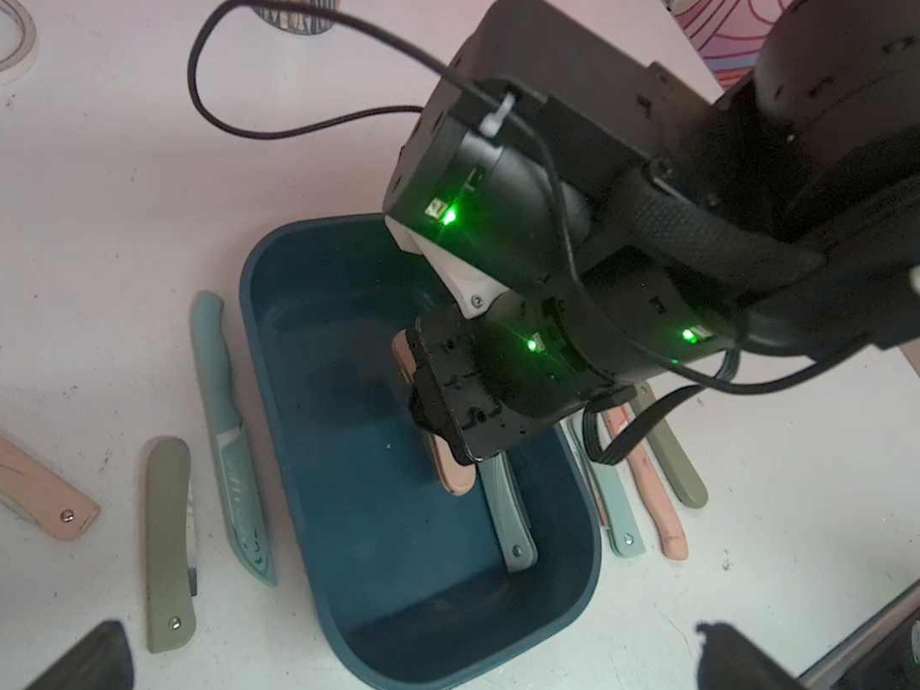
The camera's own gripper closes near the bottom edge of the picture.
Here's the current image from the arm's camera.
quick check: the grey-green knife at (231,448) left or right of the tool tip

Left

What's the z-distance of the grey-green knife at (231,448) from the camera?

32.3 cm

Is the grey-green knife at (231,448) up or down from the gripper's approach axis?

Down

